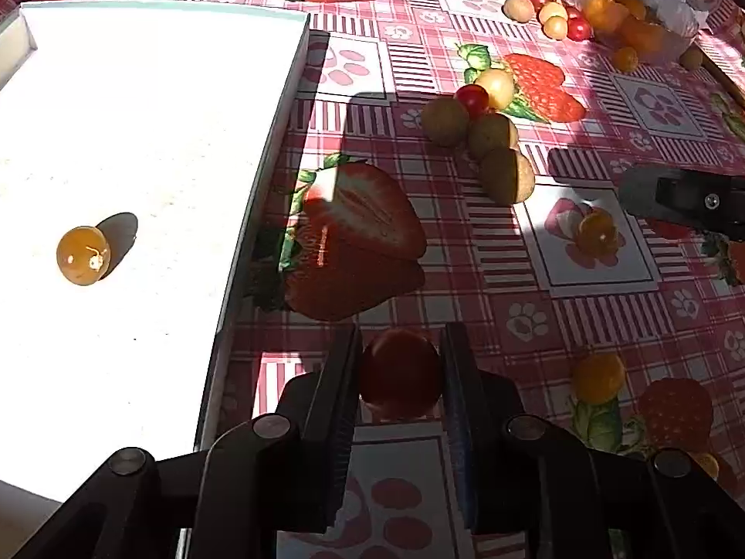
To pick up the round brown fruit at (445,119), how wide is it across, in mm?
24 mm

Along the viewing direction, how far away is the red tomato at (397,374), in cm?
10.9 cm

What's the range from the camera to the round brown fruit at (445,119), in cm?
23.3 cm

